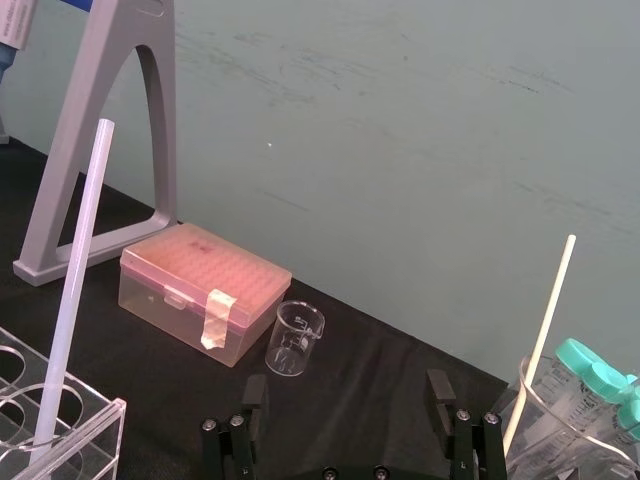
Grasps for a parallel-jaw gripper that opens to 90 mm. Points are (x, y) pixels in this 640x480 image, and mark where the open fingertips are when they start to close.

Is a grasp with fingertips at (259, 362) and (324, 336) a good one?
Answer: Yes

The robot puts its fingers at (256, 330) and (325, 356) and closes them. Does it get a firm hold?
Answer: No

